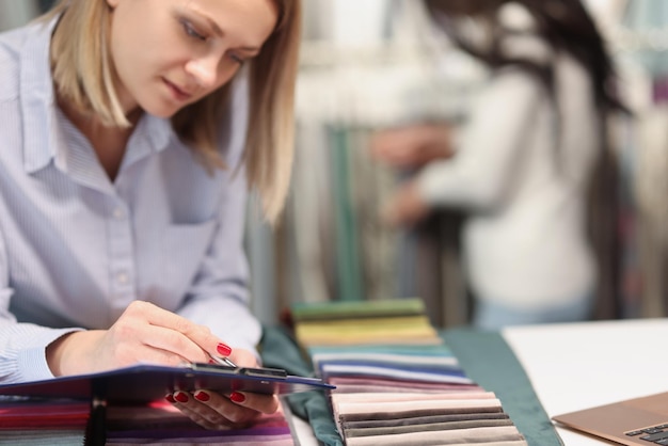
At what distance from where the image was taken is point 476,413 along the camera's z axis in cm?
103

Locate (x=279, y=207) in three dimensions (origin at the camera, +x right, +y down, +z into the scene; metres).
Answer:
(-0.09, -0.02, 1.35)

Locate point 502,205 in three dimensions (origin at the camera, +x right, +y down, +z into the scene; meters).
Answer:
(0.47, -0.05, 2.34)

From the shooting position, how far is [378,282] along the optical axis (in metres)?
2.44

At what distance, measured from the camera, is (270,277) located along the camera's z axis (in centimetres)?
237

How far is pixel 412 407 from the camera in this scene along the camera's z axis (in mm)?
1021

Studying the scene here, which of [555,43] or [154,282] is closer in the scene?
[154,282]

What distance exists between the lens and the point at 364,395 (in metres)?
1.07

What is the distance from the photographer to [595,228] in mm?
2404

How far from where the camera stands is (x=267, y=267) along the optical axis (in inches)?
92.7

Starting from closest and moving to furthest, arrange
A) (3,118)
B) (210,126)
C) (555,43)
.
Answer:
(3,118)
(210,126)
(555,43)

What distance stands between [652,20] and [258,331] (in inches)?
70.7

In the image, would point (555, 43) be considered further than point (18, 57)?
Yes

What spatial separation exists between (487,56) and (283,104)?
1.15 metres

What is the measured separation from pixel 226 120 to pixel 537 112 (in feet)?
3.84

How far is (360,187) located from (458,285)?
1.35ft

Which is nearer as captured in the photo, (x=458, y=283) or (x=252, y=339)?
(x=252, y=339)

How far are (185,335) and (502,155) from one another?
1.48 m

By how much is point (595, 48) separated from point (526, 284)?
2.26 ft

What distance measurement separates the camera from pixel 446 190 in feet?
7.74

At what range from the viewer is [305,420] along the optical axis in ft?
3.72

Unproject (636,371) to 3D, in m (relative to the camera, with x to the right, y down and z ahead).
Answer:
(0.46, 0.22, 1.27)

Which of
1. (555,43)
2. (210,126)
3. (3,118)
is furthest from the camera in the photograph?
(555,43)
